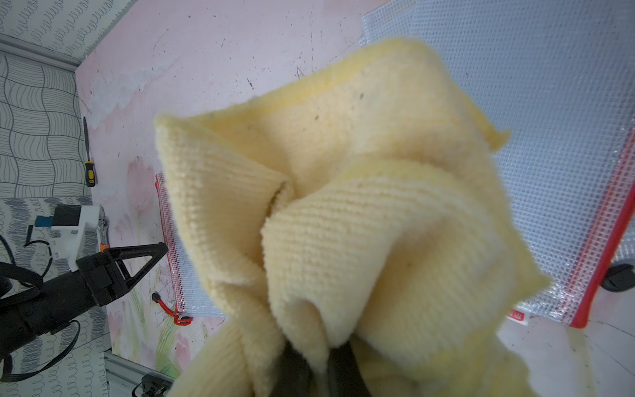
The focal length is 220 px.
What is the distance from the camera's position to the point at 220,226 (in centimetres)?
6.3

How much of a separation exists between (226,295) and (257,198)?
28mm

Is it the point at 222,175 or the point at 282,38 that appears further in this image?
the point at 282,38

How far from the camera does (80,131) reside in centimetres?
59.7

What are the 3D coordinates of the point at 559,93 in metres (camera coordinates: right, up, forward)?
(0.190, 0.074, 0.172)

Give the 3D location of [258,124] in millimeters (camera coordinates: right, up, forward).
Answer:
(-18, 22, 71)

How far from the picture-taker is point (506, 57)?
185 millimetres

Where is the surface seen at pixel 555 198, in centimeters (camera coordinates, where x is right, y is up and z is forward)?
(19.0, -0.1, 17.4)

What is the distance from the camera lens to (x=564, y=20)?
16.8 centimetres

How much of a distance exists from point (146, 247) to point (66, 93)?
55.9cm

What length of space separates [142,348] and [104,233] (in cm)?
27.8

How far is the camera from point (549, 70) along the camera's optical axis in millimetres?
173

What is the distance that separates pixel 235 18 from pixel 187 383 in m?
0.400

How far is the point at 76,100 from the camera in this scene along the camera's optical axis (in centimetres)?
59.7

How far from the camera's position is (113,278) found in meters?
0.308

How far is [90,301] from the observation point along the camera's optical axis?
0.302 metres

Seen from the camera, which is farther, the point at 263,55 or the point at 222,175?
the point at 263,55

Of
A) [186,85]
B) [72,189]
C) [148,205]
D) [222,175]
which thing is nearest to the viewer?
[222,175]

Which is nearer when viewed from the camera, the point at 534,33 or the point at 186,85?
the point at 534,33

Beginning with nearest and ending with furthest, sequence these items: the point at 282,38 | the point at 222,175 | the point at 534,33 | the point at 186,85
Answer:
the point at 222,175 < the point at 534,33 < the point at 282,38 < the point at 186,85

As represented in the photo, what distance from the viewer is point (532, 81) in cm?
17.8

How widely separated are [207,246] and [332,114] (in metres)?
0.050

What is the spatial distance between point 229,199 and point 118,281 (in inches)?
14.52
